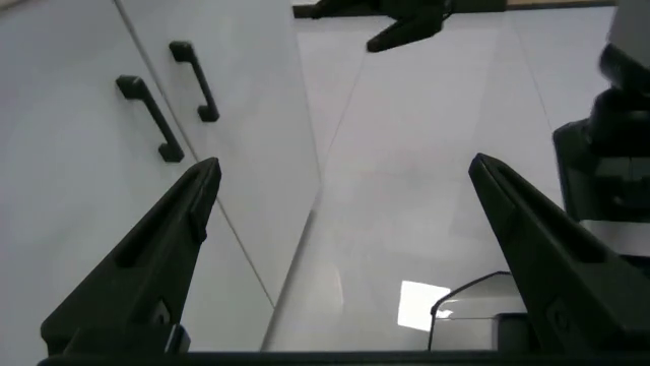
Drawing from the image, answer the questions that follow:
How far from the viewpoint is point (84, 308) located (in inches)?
2.78

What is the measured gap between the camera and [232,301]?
1.762ft

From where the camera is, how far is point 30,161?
25.0 cm

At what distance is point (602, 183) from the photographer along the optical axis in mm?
451

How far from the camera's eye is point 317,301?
85.5 centimetres

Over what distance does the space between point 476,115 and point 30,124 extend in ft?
4.484

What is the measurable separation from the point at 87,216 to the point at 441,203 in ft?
3.060

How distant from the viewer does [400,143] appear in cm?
125.3

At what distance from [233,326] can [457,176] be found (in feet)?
2.792

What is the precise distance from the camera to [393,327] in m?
0.786

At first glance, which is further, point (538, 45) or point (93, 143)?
point (538, 45)

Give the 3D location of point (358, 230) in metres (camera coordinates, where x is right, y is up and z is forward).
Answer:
(0.106, -0.130, 0.999)

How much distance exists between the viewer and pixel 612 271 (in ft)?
0.242

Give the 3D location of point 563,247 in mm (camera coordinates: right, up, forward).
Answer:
(60, -15, 82)

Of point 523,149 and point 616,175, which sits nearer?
point 616,175

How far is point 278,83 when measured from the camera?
64.2 centimetres

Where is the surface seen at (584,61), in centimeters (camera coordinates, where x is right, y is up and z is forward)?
(121.2, 57.8, 151.7)

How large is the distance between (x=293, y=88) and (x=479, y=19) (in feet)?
6.141

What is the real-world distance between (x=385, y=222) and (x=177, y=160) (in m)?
0.745

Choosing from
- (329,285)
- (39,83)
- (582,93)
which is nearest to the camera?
(39,83)

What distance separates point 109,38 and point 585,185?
0.608 m

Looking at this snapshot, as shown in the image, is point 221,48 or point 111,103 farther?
point 221,48

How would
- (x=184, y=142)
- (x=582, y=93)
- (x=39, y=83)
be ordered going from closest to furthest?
(x=39, y=83), (x=184, y=142), (x=582, y=93)
